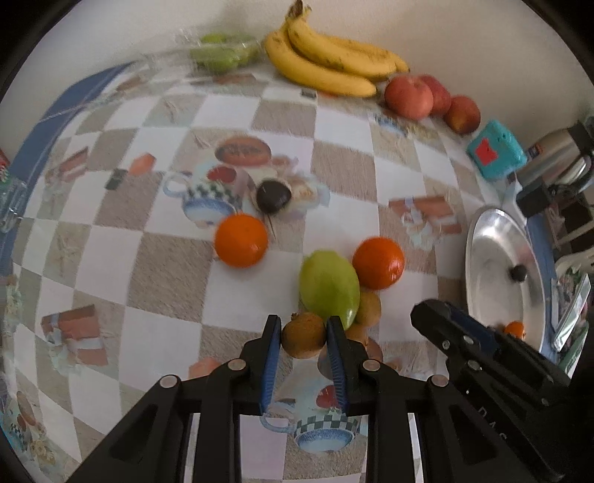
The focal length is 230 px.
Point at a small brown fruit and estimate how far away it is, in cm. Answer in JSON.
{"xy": [303, 333], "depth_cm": 10.9}
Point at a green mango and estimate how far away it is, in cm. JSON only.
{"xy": [329, 289], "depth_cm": 13.3}
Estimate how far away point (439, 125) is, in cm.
28.6
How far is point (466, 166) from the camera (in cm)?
26.2
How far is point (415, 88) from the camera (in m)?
0.215
